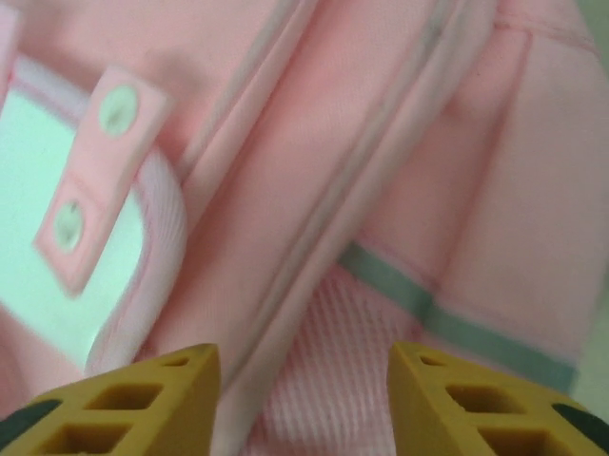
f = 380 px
<question>Find the distance between the surface at [227, 342] and the camera. In mm, please.</question>
<answer>100 millimeters</answer>
<question>Find the distance between the surface at [429, 394] and the camera. In mm, please.</question>
<answer>66 millimeters</answer>
<question>Find the distance between the surface at [231, 423] and the camera. In mm, please.</question>
<answer>105 millimeters</answer>
<question>Find the distance between the surface at [131, 154] and the camera. In mm, please.</question>
<answer>88 millimeters</answer>
